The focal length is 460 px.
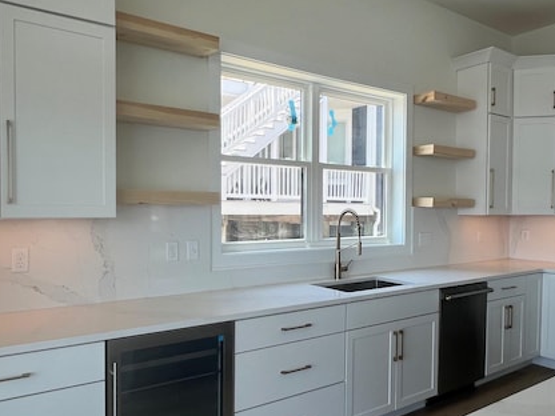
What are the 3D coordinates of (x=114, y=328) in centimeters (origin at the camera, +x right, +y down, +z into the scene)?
(-67, 49, 182)

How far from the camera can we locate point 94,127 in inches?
78.7

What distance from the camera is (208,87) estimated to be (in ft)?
8.73

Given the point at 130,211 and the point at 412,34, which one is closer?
the point at 130,211

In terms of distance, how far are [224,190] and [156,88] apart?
2.39 feet

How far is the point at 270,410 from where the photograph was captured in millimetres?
2258

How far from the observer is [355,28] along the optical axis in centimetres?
338

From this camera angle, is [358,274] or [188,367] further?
[358,274]

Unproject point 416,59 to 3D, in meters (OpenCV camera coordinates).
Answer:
(1.13, -1.21, 3.78)

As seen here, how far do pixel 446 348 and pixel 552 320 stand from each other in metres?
1.33

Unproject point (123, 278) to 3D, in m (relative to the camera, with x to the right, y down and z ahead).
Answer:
(-0.81, 0.37, 2.38)

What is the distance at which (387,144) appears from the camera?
3.75m

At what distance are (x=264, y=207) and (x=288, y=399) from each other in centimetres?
124

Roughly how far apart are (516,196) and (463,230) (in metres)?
0.54

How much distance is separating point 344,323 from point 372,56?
2.04 metres

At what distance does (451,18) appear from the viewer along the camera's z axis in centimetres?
407

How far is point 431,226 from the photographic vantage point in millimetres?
3909

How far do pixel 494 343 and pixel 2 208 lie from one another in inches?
134

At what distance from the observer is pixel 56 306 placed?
2189 millimetres

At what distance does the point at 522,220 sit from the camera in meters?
4.58

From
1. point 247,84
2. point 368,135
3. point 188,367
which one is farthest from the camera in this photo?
point 368,135

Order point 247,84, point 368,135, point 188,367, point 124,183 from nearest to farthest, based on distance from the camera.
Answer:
1. point 188,367
2. point 124,183
3. point 247,84
4. point 368,135

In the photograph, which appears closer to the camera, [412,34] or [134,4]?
[134,4]
